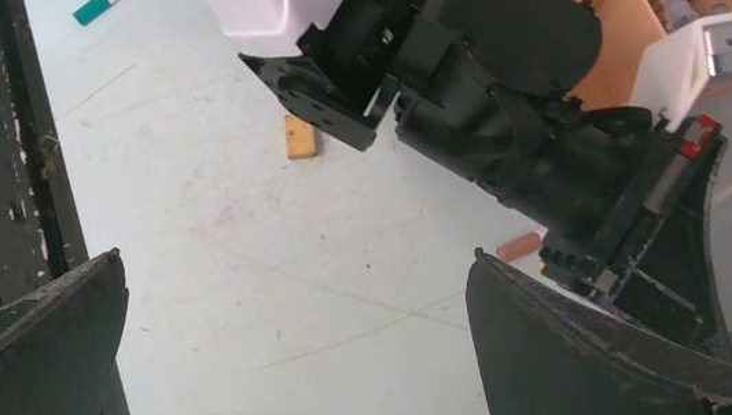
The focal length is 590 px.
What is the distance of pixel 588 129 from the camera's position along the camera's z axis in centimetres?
30.6

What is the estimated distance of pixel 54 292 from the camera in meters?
0.107

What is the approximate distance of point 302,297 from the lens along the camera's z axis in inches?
16.58

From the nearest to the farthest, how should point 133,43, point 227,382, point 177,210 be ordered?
point 227,382 < point 177,210 < point 133,43

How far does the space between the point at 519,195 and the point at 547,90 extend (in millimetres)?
87

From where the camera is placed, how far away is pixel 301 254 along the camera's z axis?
16.89 inches

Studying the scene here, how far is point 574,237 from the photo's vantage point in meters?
0.314

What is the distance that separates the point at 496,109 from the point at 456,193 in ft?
0.681

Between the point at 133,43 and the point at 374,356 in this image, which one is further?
the point at 133,43

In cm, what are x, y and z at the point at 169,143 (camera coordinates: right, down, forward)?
(-15.2, -4.9, 44.3)

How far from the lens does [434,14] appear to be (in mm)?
229

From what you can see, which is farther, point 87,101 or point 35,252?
point 87,101

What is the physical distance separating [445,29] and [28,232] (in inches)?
13.72

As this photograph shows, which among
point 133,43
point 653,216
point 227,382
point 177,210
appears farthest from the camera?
point 133,43

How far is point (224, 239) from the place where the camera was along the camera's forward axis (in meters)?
0.428

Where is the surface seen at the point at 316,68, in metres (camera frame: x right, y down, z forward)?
(-0.024, -0.065, 0.277)

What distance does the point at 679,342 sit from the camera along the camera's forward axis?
30.8 cm

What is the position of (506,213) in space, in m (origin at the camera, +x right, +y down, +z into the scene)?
(0.101, 0.004, 0.447)

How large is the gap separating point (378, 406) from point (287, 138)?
20.1 centimetres

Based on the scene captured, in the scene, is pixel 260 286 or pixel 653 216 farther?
pixel 260 286

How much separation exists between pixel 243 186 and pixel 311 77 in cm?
17.1

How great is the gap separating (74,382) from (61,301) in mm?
17

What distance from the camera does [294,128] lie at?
1.449 ft
